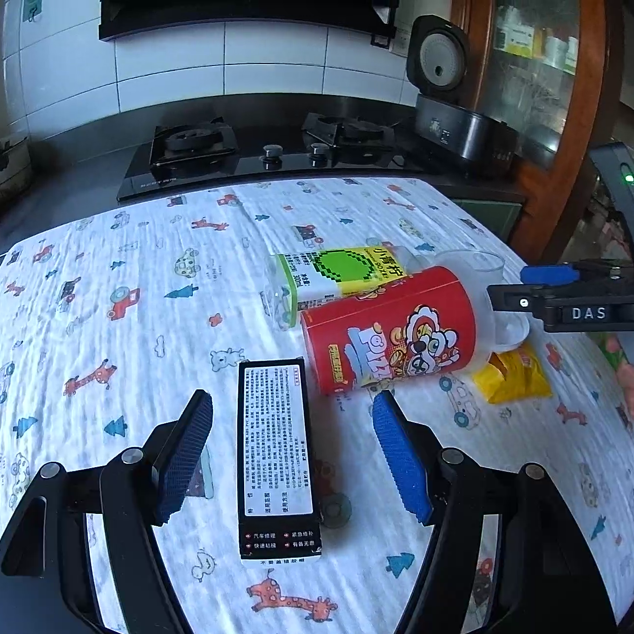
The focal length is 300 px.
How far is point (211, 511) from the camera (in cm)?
14.8
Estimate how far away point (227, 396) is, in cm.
20.3
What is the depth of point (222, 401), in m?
0.199
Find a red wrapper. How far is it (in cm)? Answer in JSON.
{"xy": [414, 325], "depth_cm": 16.8}
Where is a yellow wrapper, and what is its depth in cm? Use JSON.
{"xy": [510, 376], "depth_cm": 19.1}
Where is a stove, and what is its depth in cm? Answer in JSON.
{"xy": [201, 154], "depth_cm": 57.9}
